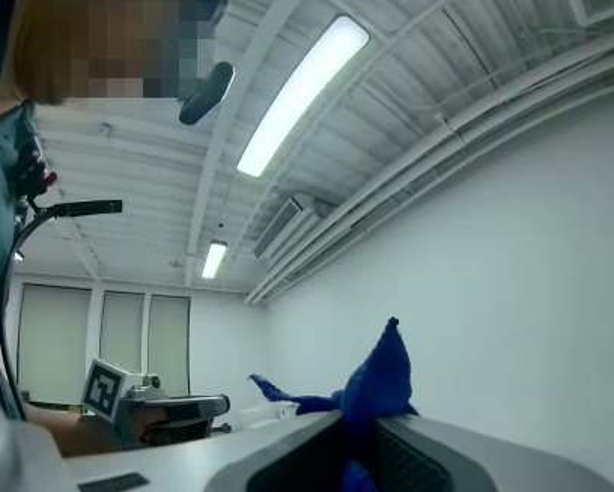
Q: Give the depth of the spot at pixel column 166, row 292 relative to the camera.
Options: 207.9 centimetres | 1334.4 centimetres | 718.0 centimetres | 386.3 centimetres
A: 386.3 centimetres
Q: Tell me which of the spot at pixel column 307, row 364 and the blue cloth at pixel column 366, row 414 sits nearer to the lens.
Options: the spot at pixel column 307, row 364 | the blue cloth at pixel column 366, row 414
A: the blue cloth at pixel column 366, row 414
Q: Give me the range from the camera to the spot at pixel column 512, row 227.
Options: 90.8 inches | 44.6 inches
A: 44.6 inches
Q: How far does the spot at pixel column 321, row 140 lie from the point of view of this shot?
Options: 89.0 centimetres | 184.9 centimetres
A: 184.9 centimetres
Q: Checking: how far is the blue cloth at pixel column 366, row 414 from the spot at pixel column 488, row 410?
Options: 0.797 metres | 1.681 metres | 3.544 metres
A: 1.681 metres
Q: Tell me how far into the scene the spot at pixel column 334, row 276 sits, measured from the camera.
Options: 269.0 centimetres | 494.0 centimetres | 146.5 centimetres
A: 269.0 centimetres
